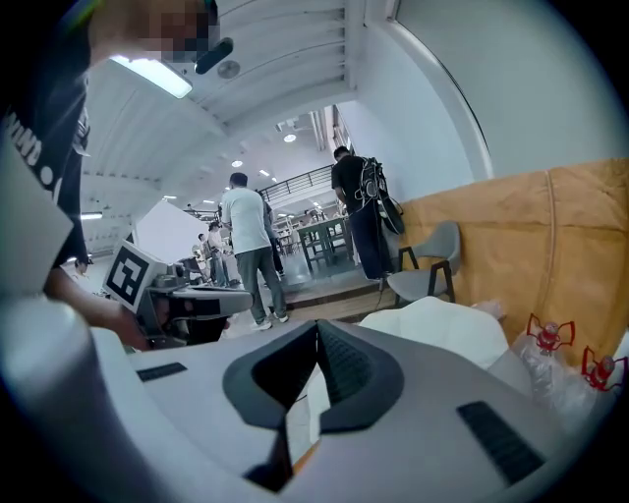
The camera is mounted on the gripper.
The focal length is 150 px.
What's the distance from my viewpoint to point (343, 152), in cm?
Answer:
156.9
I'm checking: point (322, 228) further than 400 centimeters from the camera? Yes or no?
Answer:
no
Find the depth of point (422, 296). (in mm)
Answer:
727
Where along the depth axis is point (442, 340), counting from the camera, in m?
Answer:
0.411
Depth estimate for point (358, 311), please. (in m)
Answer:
1.351
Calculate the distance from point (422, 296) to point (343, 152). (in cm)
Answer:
166.3
